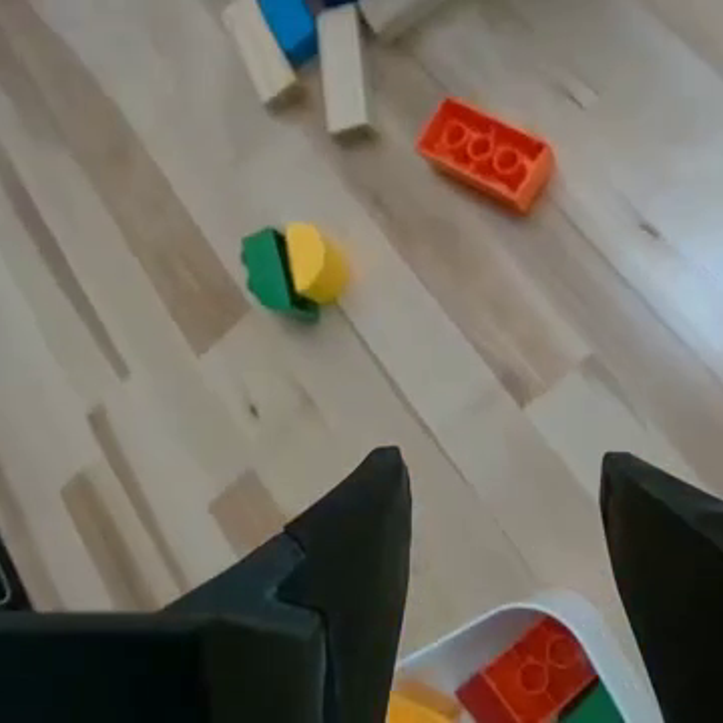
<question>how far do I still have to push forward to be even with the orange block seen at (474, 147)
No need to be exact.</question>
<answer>25 cm</answer>
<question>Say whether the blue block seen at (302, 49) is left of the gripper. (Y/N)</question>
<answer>Y</answer>
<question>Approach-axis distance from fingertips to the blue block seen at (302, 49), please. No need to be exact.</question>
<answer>33 cm</answer>
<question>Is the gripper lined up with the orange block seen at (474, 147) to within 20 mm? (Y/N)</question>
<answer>N</answer>
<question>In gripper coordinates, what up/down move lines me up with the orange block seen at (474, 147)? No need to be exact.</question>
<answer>4 cm up</answer>
